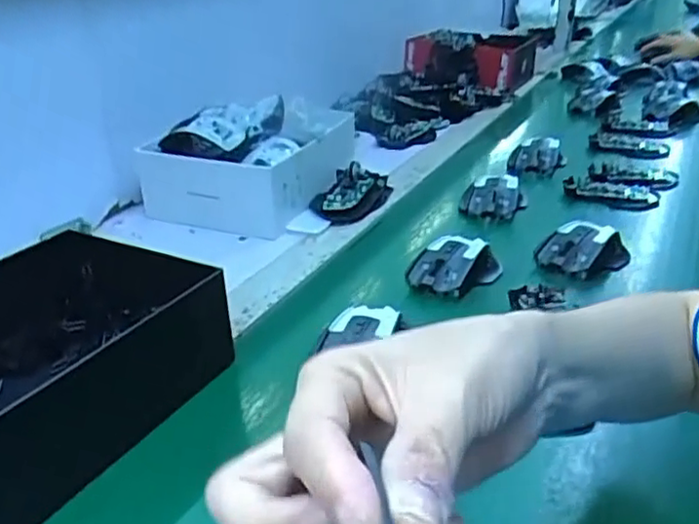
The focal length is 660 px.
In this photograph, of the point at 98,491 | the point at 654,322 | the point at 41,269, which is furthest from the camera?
the point at 41,269

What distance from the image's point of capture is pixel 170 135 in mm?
783

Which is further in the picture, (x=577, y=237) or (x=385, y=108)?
(x=385, y=108)

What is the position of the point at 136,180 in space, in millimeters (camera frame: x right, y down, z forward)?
(-268, -103, 840)

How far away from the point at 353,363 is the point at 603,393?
144 millimetres

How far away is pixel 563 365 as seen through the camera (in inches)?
10.27

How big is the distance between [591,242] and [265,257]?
340 millimetres

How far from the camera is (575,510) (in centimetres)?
41.2

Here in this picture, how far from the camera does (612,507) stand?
1.375ft

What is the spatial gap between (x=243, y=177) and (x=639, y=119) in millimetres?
730

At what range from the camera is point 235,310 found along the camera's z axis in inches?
24.79

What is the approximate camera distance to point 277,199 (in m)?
0.750

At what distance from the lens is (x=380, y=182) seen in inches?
34.29

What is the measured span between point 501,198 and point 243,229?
31.2cm

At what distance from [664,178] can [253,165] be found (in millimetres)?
555

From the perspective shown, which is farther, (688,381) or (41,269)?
(41,269)

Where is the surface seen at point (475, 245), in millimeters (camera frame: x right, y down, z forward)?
(126, -16, 660)

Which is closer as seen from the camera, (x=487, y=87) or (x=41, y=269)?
(x=41, y=269)

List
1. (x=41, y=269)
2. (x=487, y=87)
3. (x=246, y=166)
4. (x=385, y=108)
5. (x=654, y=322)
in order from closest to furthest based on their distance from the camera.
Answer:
(x=654, y=322) < (x=41, y=269) < (x=246, y=166) < (x=385, y=108) < (x=487, y=87)

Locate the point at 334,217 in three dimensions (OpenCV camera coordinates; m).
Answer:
(-0.017, -0.053, 0.792)

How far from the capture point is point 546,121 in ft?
4.153

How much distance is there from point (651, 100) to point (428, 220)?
605mm

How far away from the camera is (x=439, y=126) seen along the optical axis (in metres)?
1.135
